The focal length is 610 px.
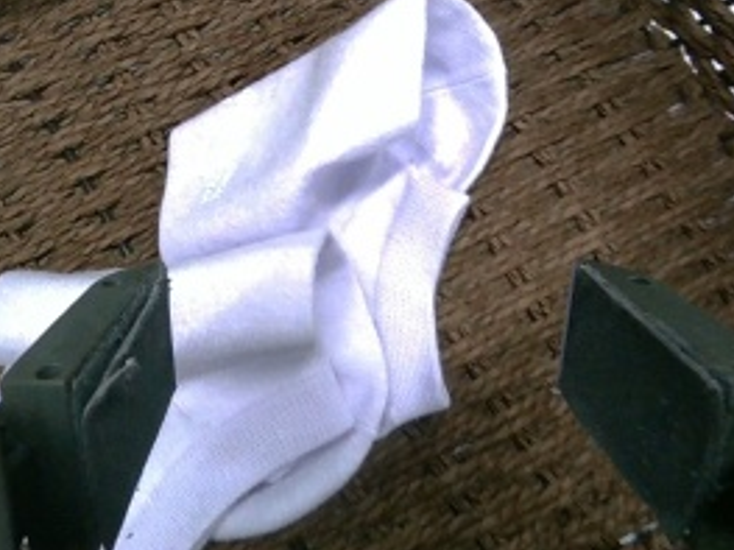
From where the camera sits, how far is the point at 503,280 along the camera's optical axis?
0.620 feet

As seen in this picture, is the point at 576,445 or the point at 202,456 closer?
the point at 202,456

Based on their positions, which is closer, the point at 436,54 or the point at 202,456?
the point at 202,456

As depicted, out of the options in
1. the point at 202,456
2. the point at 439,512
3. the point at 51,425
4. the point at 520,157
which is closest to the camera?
the point at 51,425

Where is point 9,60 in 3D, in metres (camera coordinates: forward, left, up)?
(0.175, 0.110, 0.067)

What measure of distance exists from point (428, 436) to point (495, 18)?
0.138 meters

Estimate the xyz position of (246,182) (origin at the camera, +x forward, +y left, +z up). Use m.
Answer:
(0.159, 0.032, 0.025)

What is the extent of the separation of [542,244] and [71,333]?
5.98 inches

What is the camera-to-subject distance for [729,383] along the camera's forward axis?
6.5cm

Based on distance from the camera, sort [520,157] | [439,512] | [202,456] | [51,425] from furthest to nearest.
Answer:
[520,157]
[439,512]
[202,456]
[51,425]

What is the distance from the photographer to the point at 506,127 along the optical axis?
0.656 feet

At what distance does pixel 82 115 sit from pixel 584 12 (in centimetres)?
17.0

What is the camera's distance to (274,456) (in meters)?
0.151

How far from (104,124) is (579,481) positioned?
175 millimetres

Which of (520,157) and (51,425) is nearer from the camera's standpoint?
(51,425)

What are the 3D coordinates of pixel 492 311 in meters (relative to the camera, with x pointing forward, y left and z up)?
(0.185, -0.037, -0.011)

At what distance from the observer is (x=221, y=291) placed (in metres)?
0.135

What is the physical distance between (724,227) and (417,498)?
5.13 inches

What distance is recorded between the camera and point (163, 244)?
16.6cm

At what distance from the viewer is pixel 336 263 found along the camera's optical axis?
163 mm

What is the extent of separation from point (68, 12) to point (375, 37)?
0.104m

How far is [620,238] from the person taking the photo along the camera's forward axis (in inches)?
7.74

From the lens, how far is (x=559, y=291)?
7.49 inches
